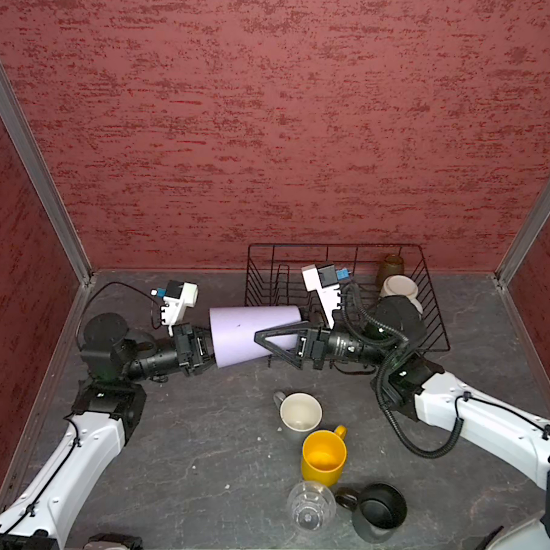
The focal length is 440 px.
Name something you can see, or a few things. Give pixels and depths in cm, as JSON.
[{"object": "brown gold textured cup", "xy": [393, 264], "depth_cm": 113.3}, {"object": "yellow mug", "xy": [324, 451], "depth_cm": 88.1}, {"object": "small cream mug", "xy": [299, 411], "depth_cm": 90.4}, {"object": "clear glass cup", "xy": [311, 506], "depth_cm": 83.5}]
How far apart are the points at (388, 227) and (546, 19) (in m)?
0.510
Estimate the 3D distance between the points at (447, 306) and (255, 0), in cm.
83.2
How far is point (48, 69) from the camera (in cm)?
85.7
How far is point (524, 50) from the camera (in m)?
0.833
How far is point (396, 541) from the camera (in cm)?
80.3
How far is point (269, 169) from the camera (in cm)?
101.3
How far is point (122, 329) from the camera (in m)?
0.585
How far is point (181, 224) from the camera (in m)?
1.143
